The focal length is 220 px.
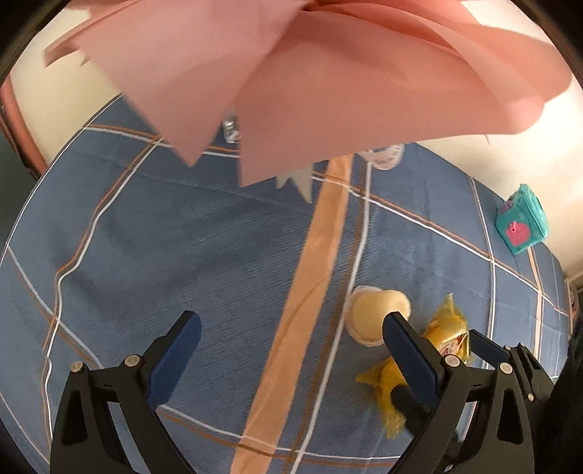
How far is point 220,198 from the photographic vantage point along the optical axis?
188 mm

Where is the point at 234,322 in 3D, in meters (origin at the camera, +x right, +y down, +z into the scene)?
(-0.039, 0.051, 0.149)

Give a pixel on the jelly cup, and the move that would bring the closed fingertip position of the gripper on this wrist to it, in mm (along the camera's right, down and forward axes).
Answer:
(372,314), offset (59, 11, 18)

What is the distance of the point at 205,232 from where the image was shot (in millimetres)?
173

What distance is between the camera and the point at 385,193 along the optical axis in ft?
0.714

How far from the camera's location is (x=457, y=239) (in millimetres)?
210

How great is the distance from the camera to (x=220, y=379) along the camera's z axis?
0.131 meters

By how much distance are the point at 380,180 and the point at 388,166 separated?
0.118 metres

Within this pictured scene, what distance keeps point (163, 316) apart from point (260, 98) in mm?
159

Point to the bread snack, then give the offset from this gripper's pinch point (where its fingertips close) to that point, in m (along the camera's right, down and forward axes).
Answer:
(448, 335), offset (0.111, 0.025, -0.010)

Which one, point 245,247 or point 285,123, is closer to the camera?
point 285,123

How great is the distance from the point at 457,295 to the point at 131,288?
303mm

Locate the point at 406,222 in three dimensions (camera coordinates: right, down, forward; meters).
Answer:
(0.119, -0.029, 0.206)

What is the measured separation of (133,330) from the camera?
132mm

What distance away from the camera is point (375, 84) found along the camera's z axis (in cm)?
8.2

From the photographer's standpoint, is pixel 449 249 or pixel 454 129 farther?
pixel 449 249

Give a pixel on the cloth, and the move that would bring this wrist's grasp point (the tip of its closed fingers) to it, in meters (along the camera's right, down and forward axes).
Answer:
(182, 255), offset (-0.085, -0.031, 0.032)

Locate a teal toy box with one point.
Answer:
[521, 218]

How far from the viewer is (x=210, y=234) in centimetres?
17.3

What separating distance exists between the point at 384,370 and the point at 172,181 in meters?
0.245

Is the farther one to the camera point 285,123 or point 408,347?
point 285,123
